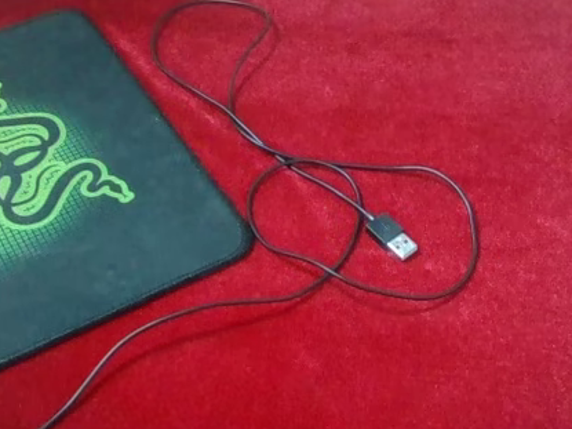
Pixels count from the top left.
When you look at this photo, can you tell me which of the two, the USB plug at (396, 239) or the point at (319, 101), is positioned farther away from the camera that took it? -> point at (319, 101)
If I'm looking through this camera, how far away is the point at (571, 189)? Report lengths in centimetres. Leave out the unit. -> 48.5
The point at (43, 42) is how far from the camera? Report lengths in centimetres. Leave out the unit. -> 60.1
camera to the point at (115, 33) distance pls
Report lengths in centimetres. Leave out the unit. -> 61.0
